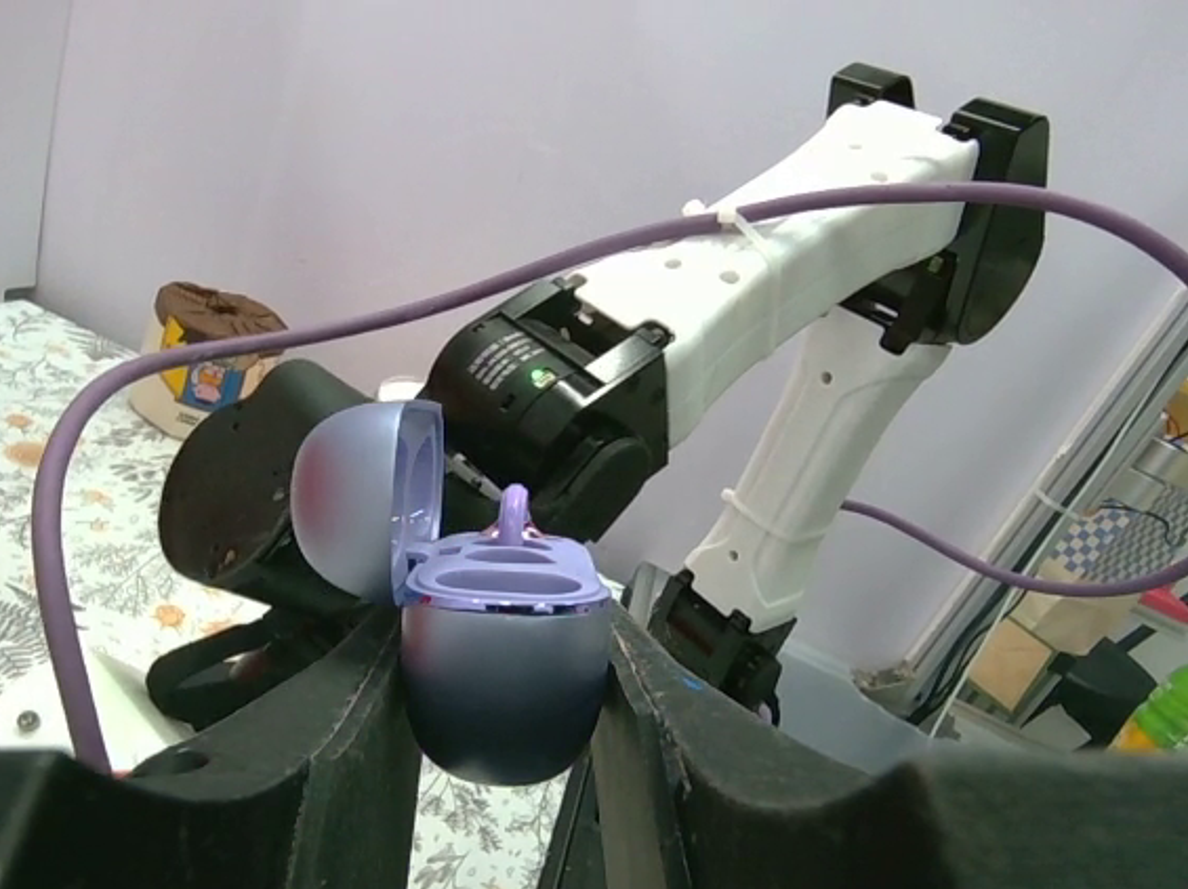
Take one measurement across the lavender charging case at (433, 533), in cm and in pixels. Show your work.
Actual size ≈ 6.0 cm
Opposite edges: (355, 405), (572, 761)
Size in the image = √((572 − 355)² + (761 − 405)²) = 417 px
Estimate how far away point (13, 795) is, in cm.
3.2
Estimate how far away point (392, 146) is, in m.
0.780
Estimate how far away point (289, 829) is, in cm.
6.2
